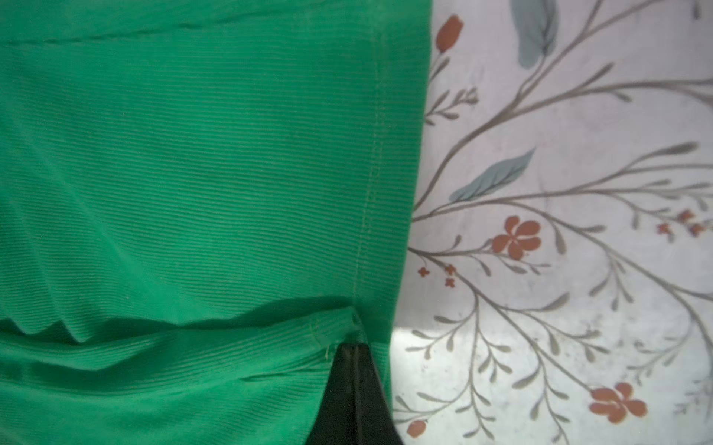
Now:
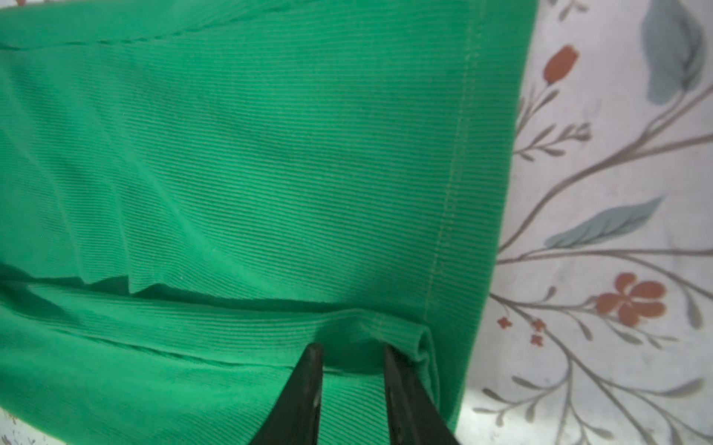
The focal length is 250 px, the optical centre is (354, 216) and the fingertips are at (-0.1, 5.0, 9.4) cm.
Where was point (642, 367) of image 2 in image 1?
[527, 291]
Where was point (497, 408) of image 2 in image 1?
[424, 344]
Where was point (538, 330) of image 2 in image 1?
[450, 274]
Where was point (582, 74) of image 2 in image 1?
[467, 42]
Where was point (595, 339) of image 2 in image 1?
[493, 274]
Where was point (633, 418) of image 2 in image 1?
[524, 332]
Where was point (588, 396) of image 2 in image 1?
[491, 321]
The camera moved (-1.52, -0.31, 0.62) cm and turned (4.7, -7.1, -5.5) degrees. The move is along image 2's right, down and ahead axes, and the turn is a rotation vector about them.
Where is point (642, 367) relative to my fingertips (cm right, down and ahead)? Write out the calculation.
Match in image 1: (527, 291)
Lens distortion: small
Without the rotation = (527, 291) rotated by (-4.7, 7.1, 5.5) degrees = (574, 343)
Parallax in x = 574 - 642 = -68 px
Pixels from centre = 574 - 354 = 220 px
Depth = (focal length * move right - pixels from centre * move ahead) / parallax = (250 * (-1.52) - 220 * 0.62) / (-68) = (-380 - 136.4) / (-68) = -516.4 / (-68) = 7.6 cm
Right of the camera ~ 8.8 cm
Down from the camera ~ 4.3 cm
Offset = (right, down, depth) - fingertips = (8.8, 4.3, 7.6) - (-0.1, 5.0, 9.4) = (8.9, -0.7, -1.8) cm
Would the fingertips close on that exact spot? no
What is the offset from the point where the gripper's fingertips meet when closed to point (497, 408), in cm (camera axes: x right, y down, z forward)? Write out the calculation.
Match in image 1: (424, 344)
Lens distortion: small
Without the rotation = (424, 344) rotated by (-4.7, 7.1, 5.5) degrees = (448, 386)
Parallax in x = 448 - 497 = -49 px
Pixels from centre = 448 - 354 = 94 px
Depth = (focal length * move right - pixels from centre * move ahead) / parallax = (250 * (-1.52) - 94 * 0.62) / (-49) = (-380 - 58.28) / (-49) = -438.28 / (-49) = 8.9 cm
Right of the camera ~ 5.1 cm
Down from the camera ~ 6.5 cm
Offset = (right, down, depth) - fingertips = (5.1, 6.5, 8.9) - (-0.1, 5.0, 9.4) = (5.2, 1.5, -0.5) cm
Would the fingertips close on that exact spot? no
